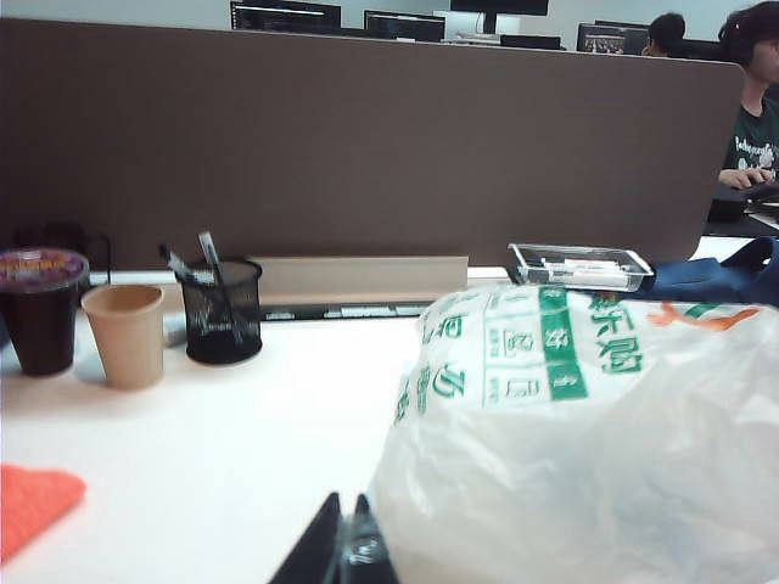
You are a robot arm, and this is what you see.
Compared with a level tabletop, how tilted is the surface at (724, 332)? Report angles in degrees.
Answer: 25 deg
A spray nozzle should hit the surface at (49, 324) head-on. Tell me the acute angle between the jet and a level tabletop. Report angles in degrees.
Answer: 17 deg
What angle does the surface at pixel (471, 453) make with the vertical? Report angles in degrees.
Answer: 59 deg
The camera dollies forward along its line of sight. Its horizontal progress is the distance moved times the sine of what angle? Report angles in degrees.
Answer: 66 deg
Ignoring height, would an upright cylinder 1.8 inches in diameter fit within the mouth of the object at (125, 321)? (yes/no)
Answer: yes
